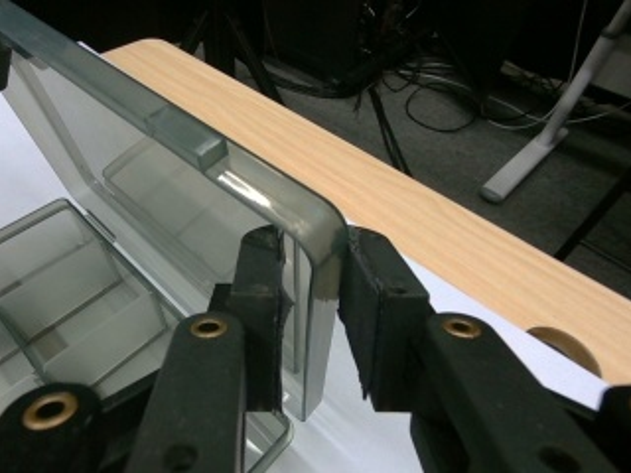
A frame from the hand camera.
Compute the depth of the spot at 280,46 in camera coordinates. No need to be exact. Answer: The spot at 280,46 lies at roughly 152 centimetres from the camera.
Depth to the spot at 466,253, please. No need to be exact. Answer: From where the picture was taken, the spot at 466,253 is about 35 centimetres away.
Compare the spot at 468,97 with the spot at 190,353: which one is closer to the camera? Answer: Between the spot at 468,97 and the spot at 190,353, the lens is nearest to the spot at 190,353.
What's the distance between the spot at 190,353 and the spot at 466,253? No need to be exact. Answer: A straight line from the spot at 190,353 to the spot at 466,253 would be 31 centimetres long.
